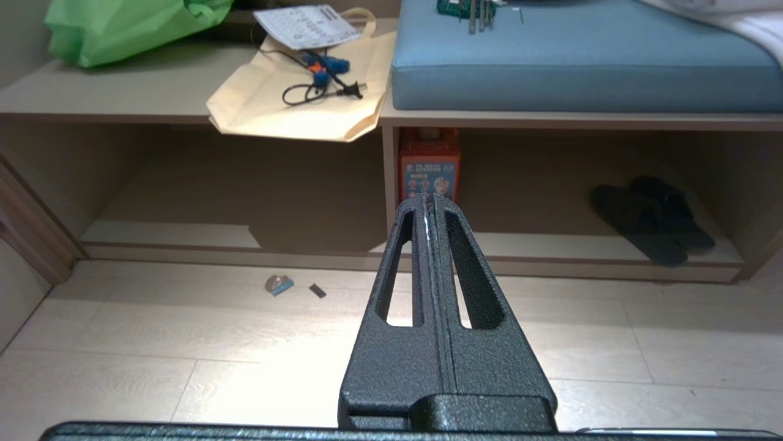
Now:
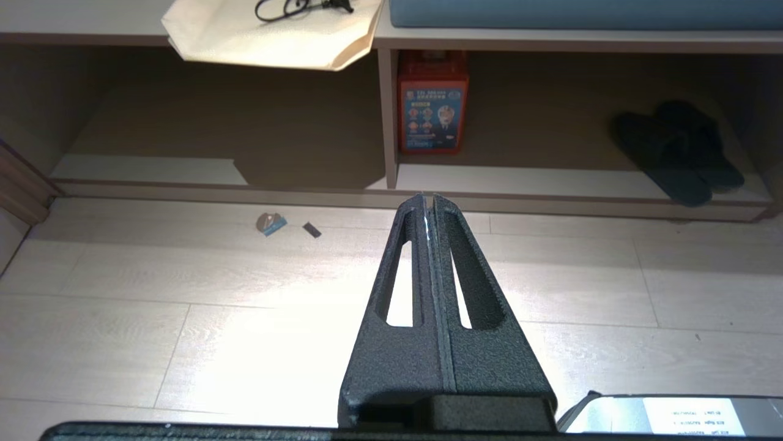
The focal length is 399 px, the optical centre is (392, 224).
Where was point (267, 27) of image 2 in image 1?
[291, 109]
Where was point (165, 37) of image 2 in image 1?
[207, 116]
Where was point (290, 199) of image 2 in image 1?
[298, 263]
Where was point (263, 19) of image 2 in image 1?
[288, 103]
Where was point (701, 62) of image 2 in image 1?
[665, 145]
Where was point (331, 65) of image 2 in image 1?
[344, 137]
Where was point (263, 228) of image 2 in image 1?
[271, 288]
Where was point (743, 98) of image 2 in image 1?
[704, 173]
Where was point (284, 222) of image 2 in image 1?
[291, 283]
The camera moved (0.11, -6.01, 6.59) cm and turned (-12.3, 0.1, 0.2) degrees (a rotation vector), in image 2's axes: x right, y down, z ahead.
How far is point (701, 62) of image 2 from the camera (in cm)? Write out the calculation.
In image 1: (665, 145)
Lens distortion: small
Corrected for the turn = (665, 145) rotated by (12.3, -0.1, -0.2) degrees = (683, 50)
Shift in x = 683 - 701 = -18 px
Pixels from centre = 683 - 392 = 291 px
Depth = (focal length × move right - pixels from centre × move ahead) / shift = (399 × 0.11 - 291 × 6.59) / (-18) = (43.89 - 1917.69) / (-18) = -1873.8 / (-18) = 104.1 cm
